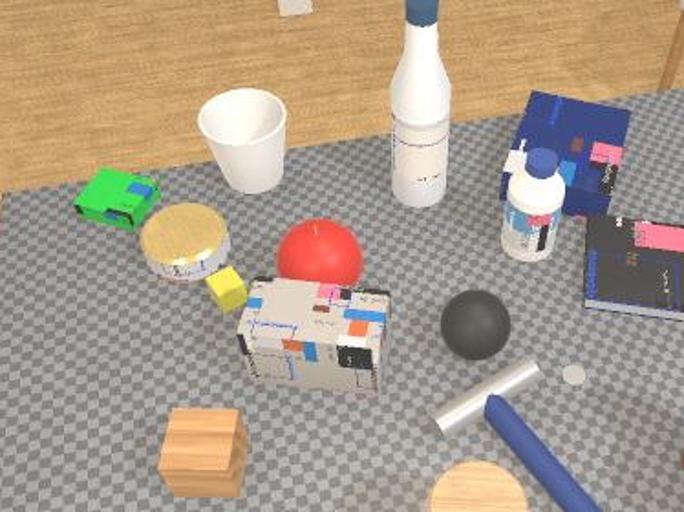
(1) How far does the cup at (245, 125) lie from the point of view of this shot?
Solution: around 90cm
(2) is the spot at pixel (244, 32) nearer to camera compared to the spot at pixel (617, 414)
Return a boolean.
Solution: false
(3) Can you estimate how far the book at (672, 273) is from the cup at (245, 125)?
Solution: around 49cm
